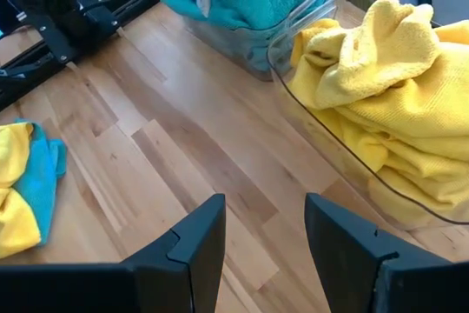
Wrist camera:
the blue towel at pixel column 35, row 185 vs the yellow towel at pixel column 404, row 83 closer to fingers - the yellow towel
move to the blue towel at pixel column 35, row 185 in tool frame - left 29.8 cm, down 11.6 cm, forward 25.1 cm
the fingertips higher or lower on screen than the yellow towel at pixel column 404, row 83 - lower
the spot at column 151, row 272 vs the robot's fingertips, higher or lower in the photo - lower
